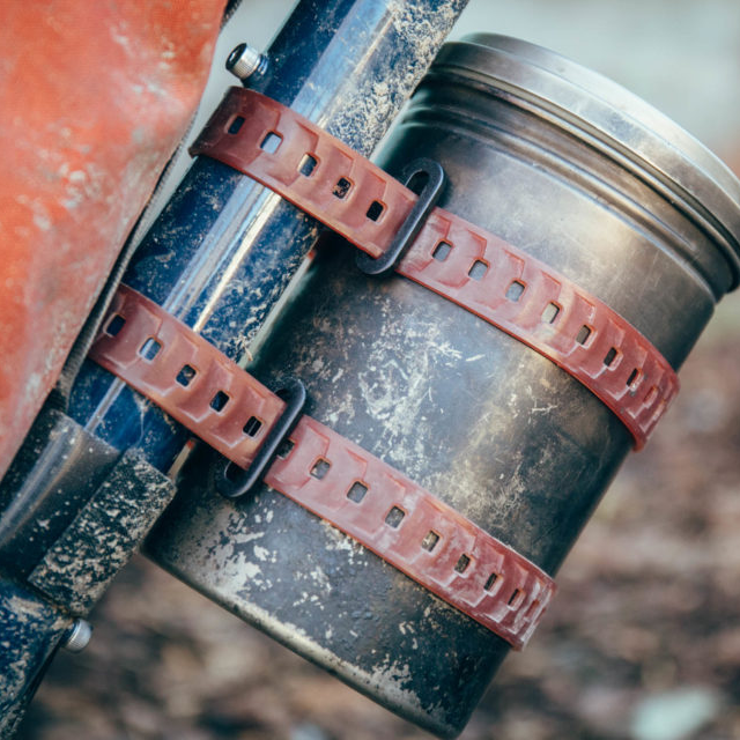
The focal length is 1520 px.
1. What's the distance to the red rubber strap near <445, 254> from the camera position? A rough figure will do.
Close to 413 mm.
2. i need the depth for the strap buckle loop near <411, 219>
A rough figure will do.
The camera is 413 mm from the strap buckle loop near <411, 219>.
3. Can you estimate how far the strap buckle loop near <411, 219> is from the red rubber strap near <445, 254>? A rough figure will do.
Just about 14 mm.
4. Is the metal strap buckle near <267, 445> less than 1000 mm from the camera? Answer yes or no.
Yes.
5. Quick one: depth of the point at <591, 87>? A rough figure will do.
Estimated at 420 mm.
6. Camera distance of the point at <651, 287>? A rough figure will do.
Around 427 mm.
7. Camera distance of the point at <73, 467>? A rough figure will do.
About 384 mm from the camera.
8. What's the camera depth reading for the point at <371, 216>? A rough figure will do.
Depth: 414 mm.
